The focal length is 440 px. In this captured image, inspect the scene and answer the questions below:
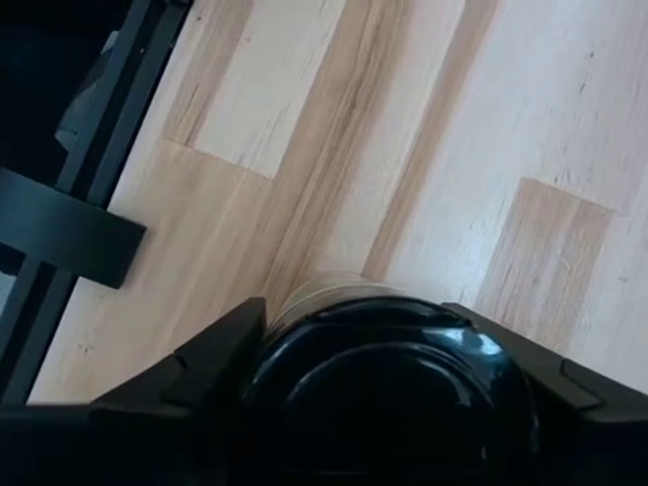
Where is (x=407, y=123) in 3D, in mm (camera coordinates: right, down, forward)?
(31, -45, 168)

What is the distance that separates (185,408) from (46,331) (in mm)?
133

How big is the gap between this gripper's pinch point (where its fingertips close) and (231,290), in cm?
6.8

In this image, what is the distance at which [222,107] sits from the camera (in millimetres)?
165

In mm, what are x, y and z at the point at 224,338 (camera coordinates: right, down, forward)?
(-18, 18, 81)

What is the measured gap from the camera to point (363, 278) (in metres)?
0.164

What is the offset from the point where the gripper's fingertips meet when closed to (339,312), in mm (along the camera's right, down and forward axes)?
(-6, -8, -43)

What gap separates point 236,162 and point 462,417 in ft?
0.415

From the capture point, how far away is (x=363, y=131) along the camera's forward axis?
0.167 m

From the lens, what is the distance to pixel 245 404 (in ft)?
0.214

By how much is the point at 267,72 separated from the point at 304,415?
13.9 cm

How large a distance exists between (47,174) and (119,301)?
0.055 meters

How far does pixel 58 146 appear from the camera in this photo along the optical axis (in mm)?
163

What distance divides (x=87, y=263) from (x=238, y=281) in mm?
54

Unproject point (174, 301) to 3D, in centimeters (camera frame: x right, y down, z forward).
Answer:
(-5.5, 2.2, 16.1)

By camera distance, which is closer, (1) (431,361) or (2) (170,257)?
(1) (431,361)

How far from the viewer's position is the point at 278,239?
0.164 metres

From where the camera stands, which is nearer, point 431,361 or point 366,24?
point 431,361

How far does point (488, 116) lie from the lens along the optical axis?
0.169m

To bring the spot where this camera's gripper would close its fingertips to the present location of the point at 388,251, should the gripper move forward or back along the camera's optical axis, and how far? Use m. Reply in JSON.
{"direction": "forward", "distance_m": 0.056}

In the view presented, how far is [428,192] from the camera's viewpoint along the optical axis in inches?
6.57

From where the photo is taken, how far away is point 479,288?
166 millimetres

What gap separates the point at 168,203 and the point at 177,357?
10.3cm

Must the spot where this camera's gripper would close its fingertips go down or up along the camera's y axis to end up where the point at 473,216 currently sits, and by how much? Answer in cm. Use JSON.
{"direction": "up", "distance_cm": 2.9}

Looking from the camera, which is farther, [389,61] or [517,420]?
[389,61]
